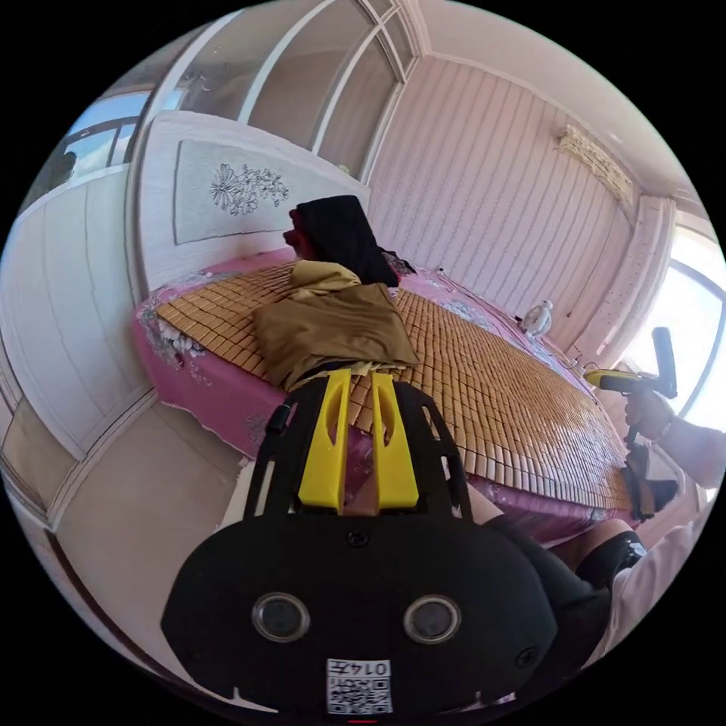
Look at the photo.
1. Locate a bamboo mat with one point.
(x=491, y=386)
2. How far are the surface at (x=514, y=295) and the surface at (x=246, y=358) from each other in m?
2.399
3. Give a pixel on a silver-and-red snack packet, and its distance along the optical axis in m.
No silver-and-red snack packet visible
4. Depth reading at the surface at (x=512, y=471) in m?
0.333
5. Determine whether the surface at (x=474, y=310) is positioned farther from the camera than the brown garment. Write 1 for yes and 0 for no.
1
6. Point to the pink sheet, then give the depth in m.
(x=196, y=378), 0.397 m
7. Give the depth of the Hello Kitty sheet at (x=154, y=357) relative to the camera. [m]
No Hello Kitty sheet in this image
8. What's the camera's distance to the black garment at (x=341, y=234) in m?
0.527
